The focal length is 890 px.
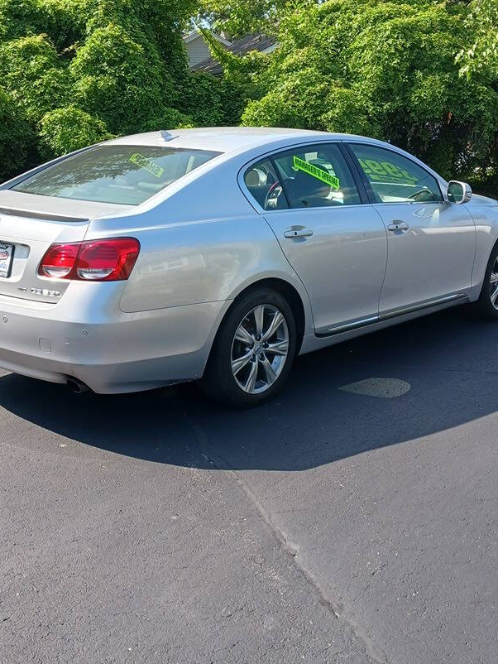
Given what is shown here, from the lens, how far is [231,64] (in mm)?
15129

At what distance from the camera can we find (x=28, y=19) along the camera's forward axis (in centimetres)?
1340

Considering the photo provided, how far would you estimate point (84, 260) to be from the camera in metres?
4.41

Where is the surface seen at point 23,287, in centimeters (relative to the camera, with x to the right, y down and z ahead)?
(-117, -23, 457)

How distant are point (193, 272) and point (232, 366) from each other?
0.61 metres

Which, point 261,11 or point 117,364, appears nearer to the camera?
point 117,364

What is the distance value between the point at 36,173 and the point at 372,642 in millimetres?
3753

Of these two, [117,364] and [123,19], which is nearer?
[117,364]

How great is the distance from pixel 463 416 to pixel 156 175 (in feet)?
7.42

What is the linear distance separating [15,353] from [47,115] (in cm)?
804

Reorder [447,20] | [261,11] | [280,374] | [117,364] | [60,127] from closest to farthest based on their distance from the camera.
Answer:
[117,364] → [280,374] → [60,127] → [447,20] → [261,11]

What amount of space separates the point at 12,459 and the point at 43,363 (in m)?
0.49

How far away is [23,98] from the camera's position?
12.3 m

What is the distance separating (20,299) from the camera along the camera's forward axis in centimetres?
458

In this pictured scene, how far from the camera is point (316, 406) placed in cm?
528

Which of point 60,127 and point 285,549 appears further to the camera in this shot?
point 60,127

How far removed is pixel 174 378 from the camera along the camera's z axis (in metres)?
4.73

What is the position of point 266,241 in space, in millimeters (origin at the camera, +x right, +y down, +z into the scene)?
(101, -520, 5074)

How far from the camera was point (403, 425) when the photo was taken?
5.04 meters

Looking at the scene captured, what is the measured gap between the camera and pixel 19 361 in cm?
460

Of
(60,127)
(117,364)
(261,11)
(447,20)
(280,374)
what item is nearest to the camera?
(117,364)

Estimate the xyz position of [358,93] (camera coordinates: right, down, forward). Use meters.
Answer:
(1.76, -3.82, 14.15)

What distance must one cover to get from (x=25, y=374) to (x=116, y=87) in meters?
8.98
